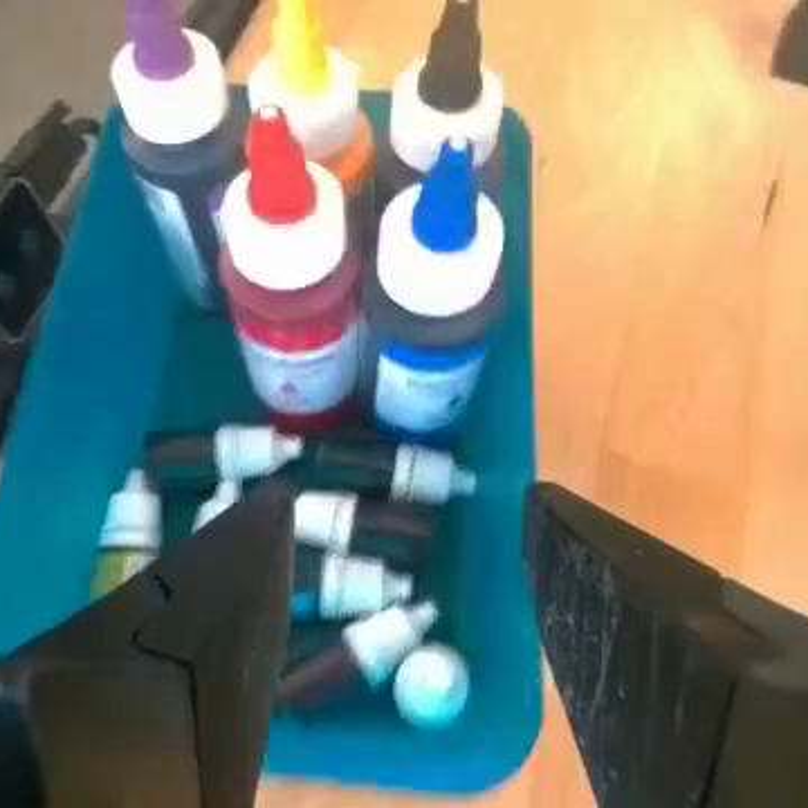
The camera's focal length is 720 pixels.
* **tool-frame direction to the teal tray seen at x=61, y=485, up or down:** down
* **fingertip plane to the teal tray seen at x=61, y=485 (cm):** 7.1
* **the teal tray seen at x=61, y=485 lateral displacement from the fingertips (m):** left: 0.082
